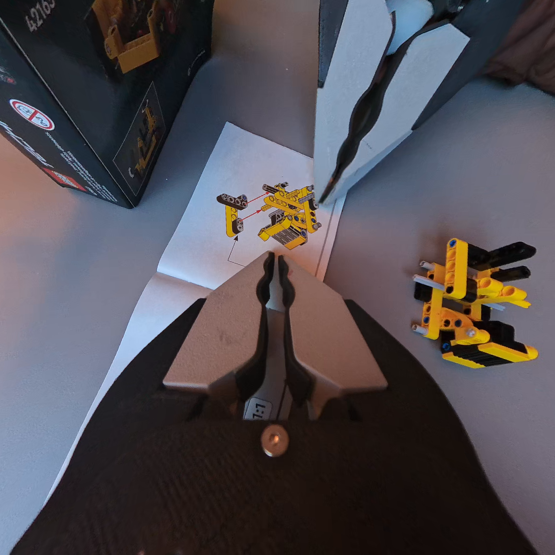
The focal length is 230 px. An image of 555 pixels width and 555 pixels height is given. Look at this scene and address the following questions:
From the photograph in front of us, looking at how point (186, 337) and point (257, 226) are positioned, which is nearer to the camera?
point (186, 337)

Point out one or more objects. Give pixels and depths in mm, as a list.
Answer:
- printed assembly diagram (270,214): 161 mm
- grey table (90,300): 130 mm
- dark set box (90,90): 87 mm
- open instruction booklet (240,168): 165 mm

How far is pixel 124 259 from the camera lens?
0.138m

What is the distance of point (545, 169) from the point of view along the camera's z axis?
0.229 meters

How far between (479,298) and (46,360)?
258mm

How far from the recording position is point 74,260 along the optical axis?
133 millimetres

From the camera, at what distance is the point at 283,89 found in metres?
0.190

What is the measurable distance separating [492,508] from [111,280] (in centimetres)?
16.9

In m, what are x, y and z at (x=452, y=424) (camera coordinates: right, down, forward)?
(0.042, 0.036, 0.056)

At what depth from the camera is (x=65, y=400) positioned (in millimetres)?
118

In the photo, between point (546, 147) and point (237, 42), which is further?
point (546, 147)

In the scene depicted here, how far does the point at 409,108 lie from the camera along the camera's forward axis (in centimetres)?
12.7

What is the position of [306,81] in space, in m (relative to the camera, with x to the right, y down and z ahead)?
(0.025, -0.165, 0.196)

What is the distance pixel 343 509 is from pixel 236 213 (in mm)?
148

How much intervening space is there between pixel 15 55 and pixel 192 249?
0.093m

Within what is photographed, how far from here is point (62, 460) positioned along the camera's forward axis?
11.2cm

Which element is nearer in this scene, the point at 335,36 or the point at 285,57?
the point at 335,36

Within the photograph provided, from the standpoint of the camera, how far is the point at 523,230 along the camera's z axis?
0.673ft
